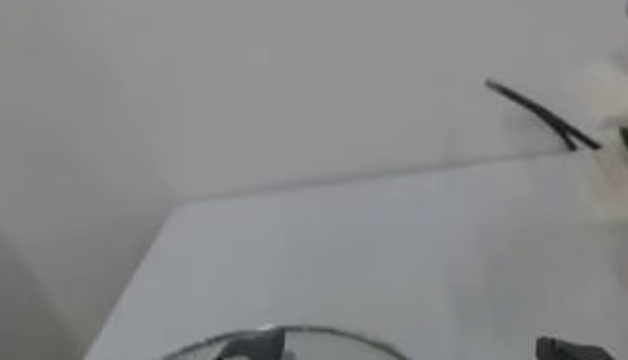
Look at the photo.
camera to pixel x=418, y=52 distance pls 63.8 cm.
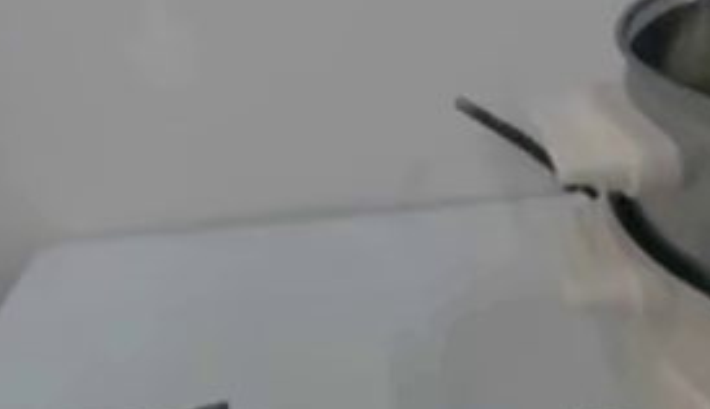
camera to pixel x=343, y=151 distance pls 70.1 cm.
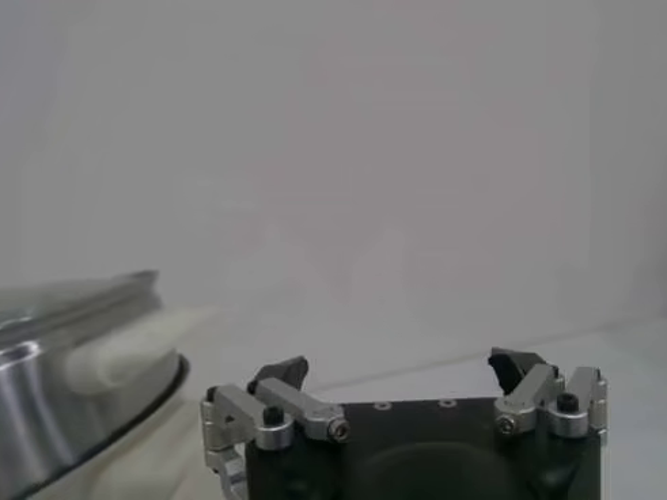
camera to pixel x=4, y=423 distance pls 21.2 cm.
